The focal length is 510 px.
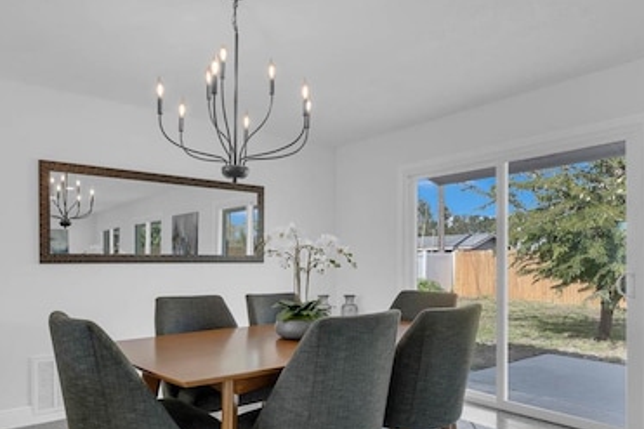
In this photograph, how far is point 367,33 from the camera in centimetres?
284

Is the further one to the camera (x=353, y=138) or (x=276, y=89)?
(x=353, y=138)

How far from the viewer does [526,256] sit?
3.85 m

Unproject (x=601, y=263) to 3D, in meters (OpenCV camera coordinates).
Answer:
(1.83, 0.34, 3.52)

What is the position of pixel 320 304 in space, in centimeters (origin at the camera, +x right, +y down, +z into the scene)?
(-2, 47, 256)

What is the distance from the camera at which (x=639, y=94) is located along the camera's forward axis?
3341 millimetres

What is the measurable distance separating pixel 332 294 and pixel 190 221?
179cm

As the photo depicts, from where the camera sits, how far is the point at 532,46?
3.09 meters

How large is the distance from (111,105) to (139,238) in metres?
1.02

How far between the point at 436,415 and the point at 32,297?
2.70 metres

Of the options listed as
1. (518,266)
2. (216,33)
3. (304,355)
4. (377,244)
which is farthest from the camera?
(377,244)

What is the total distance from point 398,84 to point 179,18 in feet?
5.28

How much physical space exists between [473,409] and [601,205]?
1709 mm

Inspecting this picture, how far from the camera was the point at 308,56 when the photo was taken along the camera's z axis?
3086 millimetres

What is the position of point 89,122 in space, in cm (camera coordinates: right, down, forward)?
(-171, -66, 364)

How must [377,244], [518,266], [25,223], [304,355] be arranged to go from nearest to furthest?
[304,355] → [25,223] → [518,266] → [377,244]

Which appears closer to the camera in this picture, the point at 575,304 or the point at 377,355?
the point at 377,355

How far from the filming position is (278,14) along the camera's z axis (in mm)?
2579

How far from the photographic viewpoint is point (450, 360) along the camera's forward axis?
2277 millimetres

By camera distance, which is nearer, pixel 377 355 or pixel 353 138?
pixel 377 355

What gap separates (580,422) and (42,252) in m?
3.79

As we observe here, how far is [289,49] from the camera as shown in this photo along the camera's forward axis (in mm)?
2981

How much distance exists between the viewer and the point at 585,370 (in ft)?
11.9
